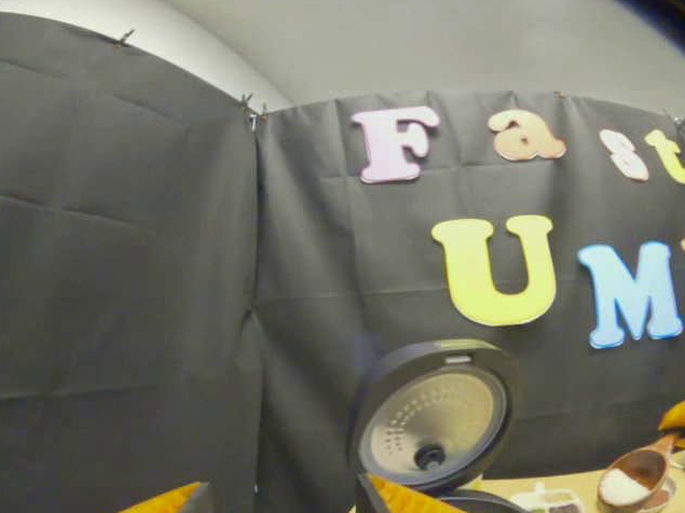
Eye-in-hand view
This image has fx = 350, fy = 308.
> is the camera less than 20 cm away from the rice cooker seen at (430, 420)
No
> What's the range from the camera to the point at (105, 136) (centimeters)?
Around 64.9 cm
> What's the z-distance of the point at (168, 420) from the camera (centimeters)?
Around 60.4 cm
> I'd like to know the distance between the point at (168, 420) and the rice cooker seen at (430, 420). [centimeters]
Around 56.7 cm
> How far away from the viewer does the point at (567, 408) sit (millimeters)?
Around 689 mm
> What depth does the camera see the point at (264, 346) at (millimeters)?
Around 956 mm
